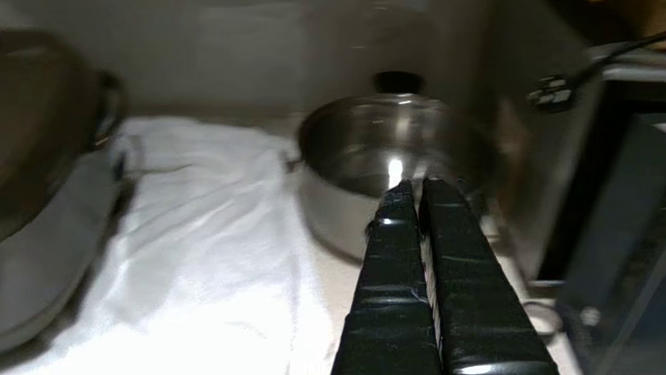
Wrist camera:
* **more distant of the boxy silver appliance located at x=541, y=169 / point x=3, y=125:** The boxy silver appliance located at x=541, y=169.
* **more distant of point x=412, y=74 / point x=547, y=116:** Point x=412, y=74.
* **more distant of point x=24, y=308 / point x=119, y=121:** Point x=119, y=121.
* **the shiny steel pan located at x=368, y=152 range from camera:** 0.733 meters.
